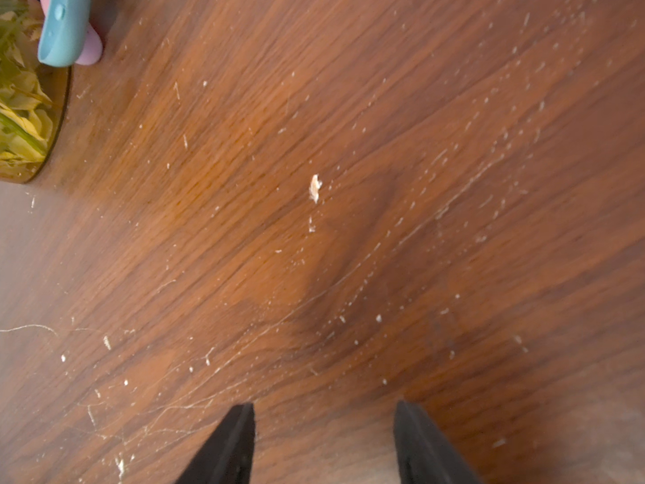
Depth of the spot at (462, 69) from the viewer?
10.5 centimetres.

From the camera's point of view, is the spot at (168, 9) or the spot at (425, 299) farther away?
The spot at (168, 9).

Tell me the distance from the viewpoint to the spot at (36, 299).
23.2 centimetres.

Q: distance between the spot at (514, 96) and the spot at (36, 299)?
33.4 centimetres.

